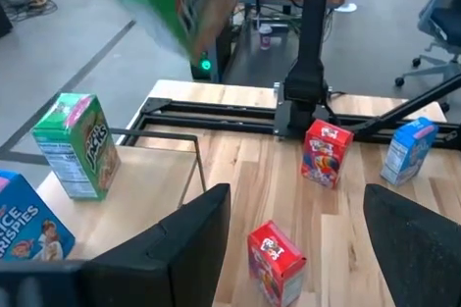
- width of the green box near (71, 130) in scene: 7.8 centimetres
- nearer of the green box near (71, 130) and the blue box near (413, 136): the green box
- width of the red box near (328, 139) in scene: 7.3 centimetres
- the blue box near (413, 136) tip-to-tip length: 13.9 centimetres
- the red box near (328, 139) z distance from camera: 55.4 centimetres
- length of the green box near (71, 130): 13.2 centimetres
